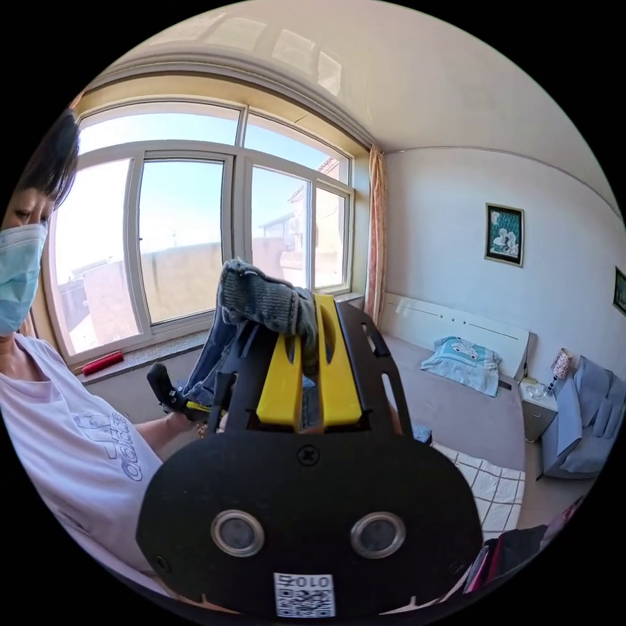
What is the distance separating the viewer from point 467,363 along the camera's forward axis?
55.57 inches

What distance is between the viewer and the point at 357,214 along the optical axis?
2.239 metres

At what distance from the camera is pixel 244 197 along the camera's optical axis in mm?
1295

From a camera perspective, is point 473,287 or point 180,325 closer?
point 180,325

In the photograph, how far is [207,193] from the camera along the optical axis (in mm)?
1134

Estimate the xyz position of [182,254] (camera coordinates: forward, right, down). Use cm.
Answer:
(115.4, -104.2, -51.3)

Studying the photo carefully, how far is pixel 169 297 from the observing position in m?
1.156

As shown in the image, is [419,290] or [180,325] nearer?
[180,325]

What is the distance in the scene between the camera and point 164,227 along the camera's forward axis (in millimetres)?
998

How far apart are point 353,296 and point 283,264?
1.007 metres

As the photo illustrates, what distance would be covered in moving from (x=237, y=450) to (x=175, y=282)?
1.589m

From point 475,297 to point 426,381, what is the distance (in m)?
1.176

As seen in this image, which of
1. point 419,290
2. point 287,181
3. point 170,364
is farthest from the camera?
point 419,290

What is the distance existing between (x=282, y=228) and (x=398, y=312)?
5.937 ft

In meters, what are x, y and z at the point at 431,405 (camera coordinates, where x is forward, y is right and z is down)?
(1.197, 0.947, 0.696)

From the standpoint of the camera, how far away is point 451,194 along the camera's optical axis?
4.849 feet

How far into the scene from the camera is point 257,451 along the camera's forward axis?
4.5 centimetres

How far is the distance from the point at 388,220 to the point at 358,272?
0.841 m

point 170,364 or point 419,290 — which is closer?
point 170,364

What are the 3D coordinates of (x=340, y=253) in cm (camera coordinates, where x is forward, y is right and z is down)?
(239.1, 35.8, -90.6)

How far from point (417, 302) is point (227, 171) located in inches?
99.62

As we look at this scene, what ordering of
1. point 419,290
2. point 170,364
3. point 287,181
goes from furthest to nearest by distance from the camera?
point 419,290 → point 287,181 → point 170,364

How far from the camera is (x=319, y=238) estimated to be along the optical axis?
205.9 centimetres
